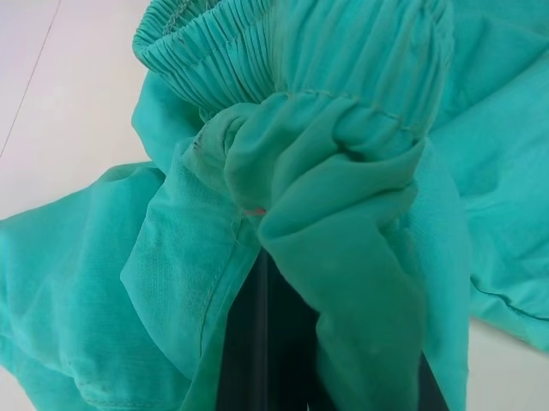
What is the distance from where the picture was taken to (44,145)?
0.783 ft

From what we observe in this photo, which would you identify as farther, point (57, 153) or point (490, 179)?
point (57, 153)

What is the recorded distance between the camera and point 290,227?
0.199 feet

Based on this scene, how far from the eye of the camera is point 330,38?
6.4cm

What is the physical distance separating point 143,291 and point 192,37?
0.244ft

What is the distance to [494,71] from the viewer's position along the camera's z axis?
0.138 metres

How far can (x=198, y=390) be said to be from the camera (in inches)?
2.39

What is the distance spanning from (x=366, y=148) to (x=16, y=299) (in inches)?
5.75

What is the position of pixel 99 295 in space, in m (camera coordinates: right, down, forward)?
(-0.059, 0.030, 0.113)

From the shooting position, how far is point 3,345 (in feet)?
0.445

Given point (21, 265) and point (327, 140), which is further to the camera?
point (21, 265)

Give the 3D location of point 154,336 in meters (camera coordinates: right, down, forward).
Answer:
(-0.036, 0.039, 0.101)

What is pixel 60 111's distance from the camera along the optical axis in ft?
0.820

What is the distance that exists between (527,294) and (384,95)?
0.107 m

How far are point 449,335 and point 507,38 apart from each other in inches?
4.96

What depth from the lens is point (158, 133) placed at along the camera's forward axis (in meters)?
0.124

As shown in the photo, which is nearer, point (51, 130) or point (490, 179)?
point (490, 179)

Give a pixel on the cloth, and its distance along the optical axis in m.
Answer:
[327,172], 0.059 m
